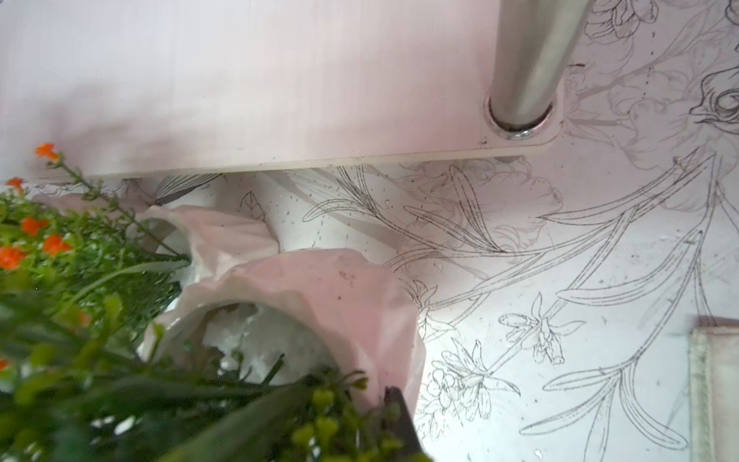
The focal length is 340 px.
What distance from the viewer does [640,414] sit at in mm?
192

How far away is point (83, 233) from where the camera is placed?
0.15 m

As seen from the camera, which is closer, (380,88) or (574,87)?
(380,88)

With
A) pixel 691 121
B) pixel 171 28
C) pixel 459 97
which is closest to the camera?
pixel 459 97

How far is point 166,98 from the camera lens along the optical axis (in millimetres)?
237

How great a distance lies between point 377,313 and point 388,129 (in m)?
0.10

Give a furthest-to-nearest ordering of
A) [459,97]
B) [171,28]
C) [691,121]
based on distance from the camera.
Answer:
1. [171,28]
2. [691,121]
3. [459,97]

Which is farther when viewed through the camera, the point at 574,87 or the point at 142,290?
the point at 574,87

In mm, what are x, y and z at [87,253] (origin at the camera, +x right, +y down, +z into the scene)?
(-128, 9, 153)

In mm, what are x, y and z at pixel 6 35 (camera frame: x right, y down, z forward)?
(-348, -175, 315)

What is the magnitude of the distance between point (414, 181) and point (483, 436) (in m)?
0.16

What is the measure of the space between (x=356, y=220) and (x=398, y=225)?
3.3 centimetres

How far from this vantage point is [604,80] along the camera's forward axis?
0.20m

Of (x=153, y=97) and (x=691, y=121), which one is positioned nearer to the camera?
(x=691, y=121)

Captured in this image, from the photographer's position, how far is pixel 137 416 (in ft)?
0.27

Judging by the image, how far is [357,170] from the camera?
0.26 m

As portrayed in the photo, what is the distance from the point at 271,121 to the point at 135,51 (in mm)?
142

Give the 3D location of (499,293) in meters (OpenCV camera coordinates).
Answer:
(0.084, 0.037, 0.219)

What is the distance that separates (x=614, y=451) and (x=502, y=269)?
4.28 inches

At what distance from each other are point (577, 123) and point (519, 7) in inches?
5.63

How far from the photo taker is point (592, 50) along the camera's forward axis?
207mm

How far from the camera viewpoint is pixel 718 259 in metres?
0.18

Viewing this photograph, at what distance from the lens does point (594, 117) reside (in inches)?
8.07
